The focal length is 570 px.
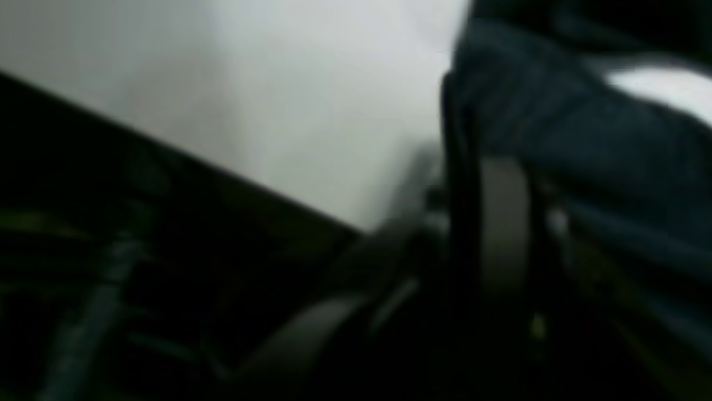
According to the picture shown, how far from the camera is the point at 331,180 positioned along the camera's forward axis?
0.563 ft

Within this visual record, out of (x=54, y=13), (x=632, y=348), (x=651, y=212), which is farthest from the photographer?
(x=54, y=13)

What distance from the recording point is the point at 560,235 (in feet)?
0.300

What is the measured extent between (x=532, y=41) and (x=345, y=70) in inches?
2.21

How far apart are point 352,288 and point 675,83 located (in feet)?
0.421

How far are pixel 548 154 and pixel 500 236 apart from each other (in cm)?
5.9

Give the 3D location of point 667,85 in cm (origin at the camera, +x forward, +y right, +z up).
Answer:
(15.5, 9.2, 3.5)

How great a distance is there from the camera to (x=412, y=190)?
166mm

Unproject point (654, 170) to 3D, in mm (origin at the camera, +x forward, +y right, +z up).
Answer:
(145, 82, 9)

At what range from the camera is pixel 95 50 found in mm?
190

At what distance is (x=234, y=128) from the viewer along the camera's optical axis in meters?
0.179

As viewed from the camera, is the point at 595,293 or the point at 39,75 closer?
the point at 595,293

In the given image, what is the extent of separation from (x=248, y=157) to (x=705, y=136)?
13.2 centimetres

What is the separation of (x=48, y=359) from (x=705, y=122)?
944 millimetres

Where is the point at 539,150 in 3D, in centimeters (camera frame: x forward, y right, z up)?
(14.9, 5.0, 1.4)

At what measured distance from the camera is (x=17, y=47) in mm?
195

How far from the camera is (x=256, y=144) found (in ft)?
0.582

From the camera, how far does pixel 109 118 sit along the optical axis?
187mm

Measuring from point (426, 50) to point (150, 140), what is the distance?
0.086 meters

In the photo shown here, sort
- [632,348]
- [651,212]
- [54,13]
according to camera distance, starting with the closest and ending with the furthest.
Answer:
[632,348]
[651,212]
[54,13]

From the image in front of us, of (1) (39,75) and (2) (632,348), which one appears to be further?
(1) (39,75)

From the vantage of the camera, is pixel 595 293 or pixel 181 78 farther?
pixel 181 78

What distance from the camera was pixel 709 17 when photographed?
0.152m
